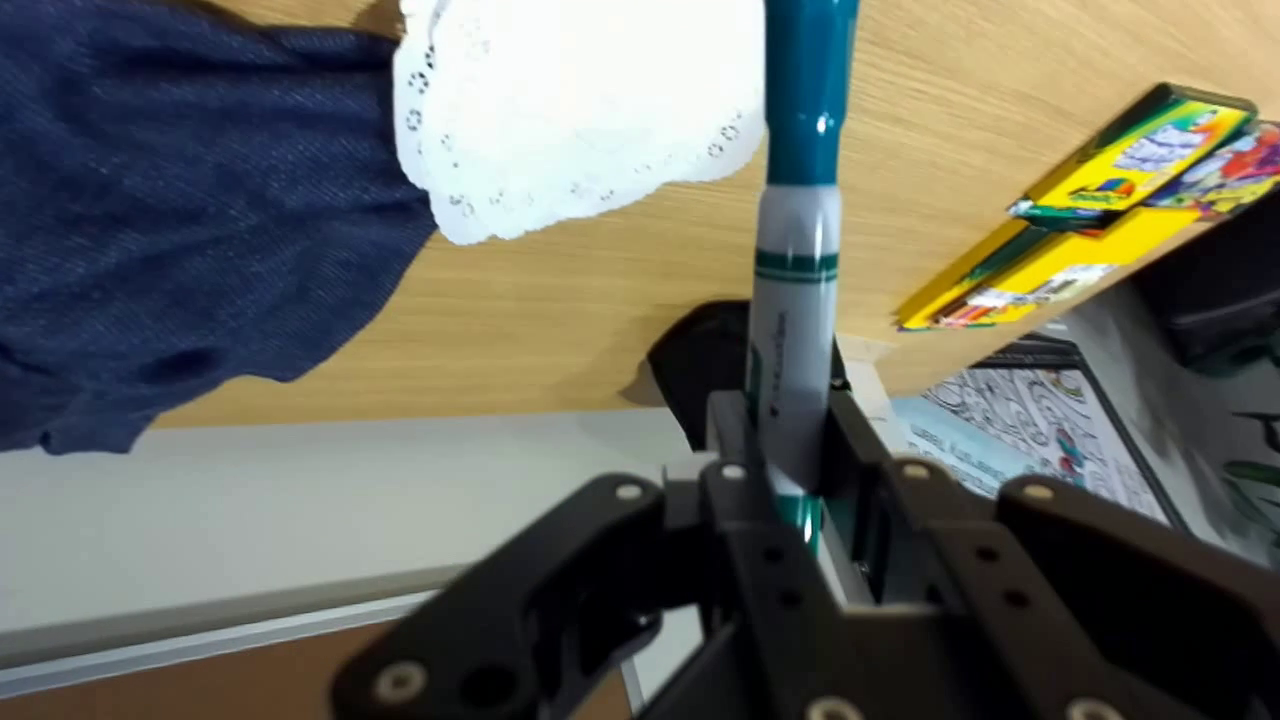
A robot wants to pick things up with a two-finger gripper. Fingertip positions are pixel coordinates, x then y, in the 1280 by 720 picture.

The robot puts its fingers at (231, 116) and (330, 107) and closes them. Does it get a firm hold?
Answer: No

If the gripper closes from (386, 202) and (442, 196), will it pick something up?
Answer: No

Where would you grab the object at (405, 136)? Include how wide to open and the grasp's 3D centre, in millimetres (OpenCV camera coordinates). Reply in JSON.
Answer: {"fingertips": [[370, 130], [432, 122]], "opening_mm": 30, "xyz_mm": [-123, -119, 370]}

